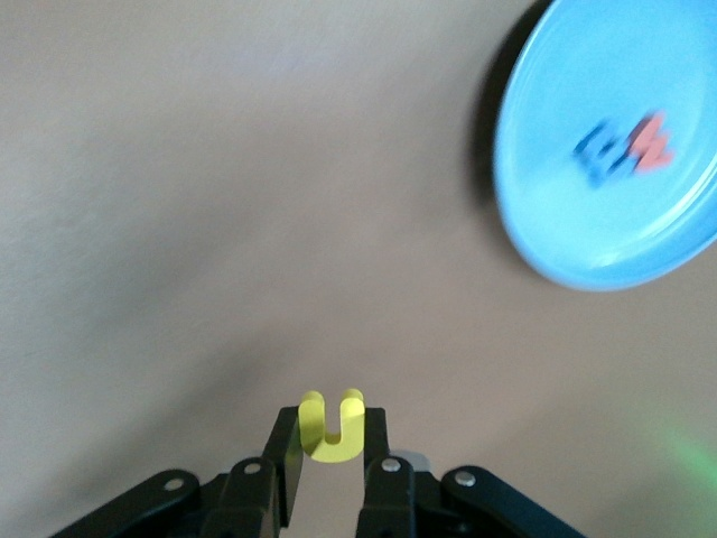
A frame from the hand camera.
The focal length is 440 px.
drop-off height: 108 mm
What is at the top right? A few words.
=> A round blue plate
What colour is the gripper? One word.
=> Black
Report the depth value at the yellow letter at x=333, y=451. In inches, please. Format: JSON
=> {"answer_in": 5.9}
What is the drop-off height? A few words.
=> 108 mm
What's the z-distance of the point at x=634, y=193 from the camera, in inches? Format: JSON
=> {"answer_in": 11.1}
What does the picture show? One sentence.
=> A black gripper holds a yellow U-shaped piece above a pale surface, with a round blue dish holding small letter-shaped pieces at the upper right.
